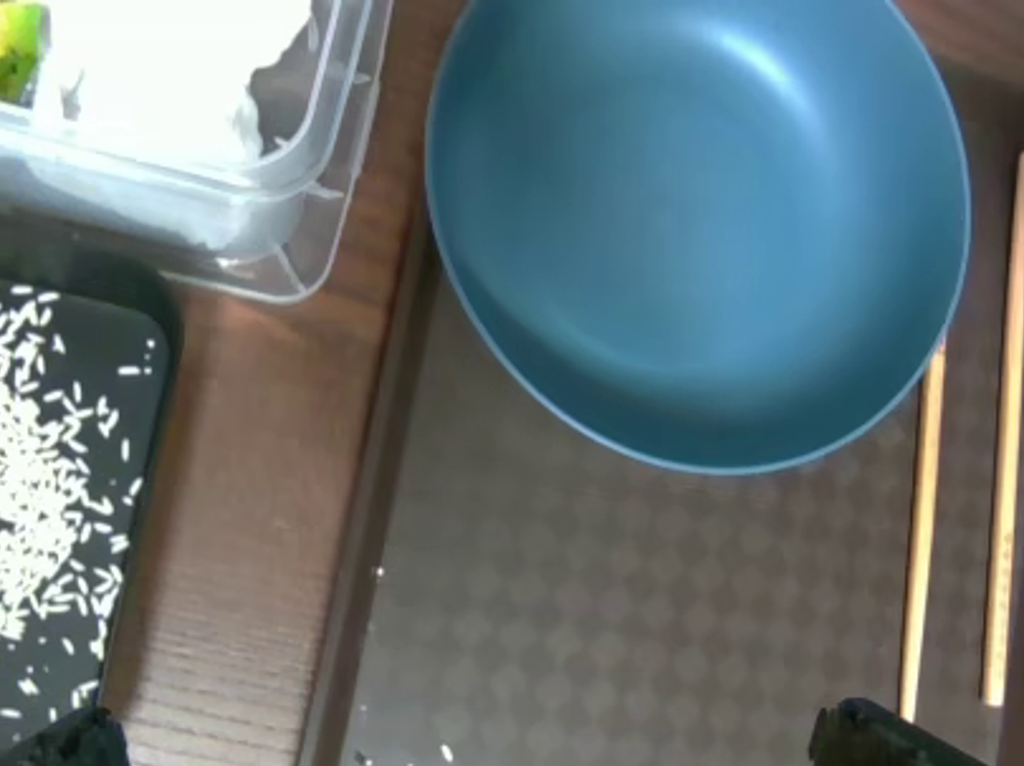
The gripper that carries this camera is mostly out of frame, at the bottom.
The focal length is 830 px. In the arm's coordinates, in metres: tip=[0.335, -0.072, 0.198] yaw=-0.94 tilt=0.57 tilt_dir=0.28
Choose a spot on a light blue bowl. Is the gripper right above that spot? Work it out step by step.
Light blue bowl: pixel (699, 190)
Spot straight below the gripper: (337, 593)
Gap right in the image: about 0.140 m
Gap up in the image: about 0.161 m
Image right, in the arm's axes = (cos(yaw), sin(yaw)) = (cos(-0.94), sin(-0.94)) = (0.590, -0.808)
Image up, in the arm's axes = (-sin(yaw), cos(yaw)) = (0.808, 0.590)
Move = gap right * image right + gap up * image up = 0.140 * (0.590, -0.808) + 0.161 * (0.808, 0.590) = (0.213, -0.018) m
Goal = tip + move = (0.335, -0.072) + (0.213, -0.018) = (0.548, -0.090) m
Length of the move = sqrt(0.213^2 + (-0.018)^2) = 0.214 m
Lined up (within 0.02 m)? 0.214 >= 0.02, so no
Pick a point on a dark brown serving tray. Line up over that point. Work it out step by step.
Dark brown serving tray: pixel (608, 618)
Spot straight below the gripper: (337, 593)
Gap right in the image: about 0.103 m
Gap up in the image: about -0.010 m
Image right, in the arm's axes = (cos(yaw), sin(yaw)) = (cos(-0.94), sin(-0.94)) = (0.590, -0.808)
Image up, in the arm's axes = (-sin(yaw), cos(yaw)) = (0.808, 0.590)
Move = gap right * image right + gap up * image up = 0.103 * (0.590, -0.808) + (-0.010) * (0.808, 0.590) = (0.053, -0.089) m
Goal = tip + move = (0.335, -0.072) + (0.053, -0.089) = (0.388, -0.161) m
Length of the move = sqrt(0.053^2 + (-0.089)^2) = 0.104 m
Lined up already (within 0.02 m)? 0.104 >= 0.02, so no
